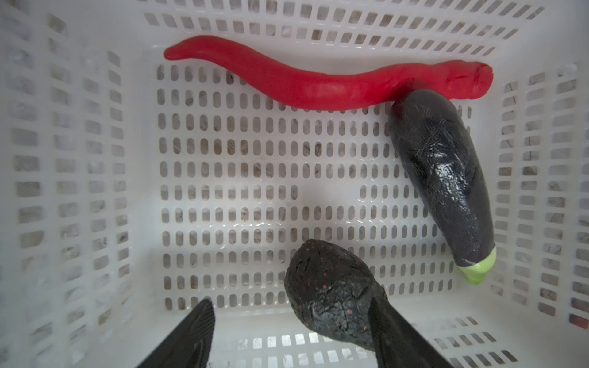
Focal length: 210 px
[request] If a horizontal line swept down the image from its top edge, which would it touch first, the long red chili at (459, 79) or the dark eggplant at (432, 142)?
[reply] The long red chili.
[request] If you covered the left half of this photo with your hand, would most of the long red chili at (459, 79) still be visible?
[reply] Yes.
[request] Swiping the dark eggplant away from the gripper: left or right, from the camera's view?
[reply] Right.
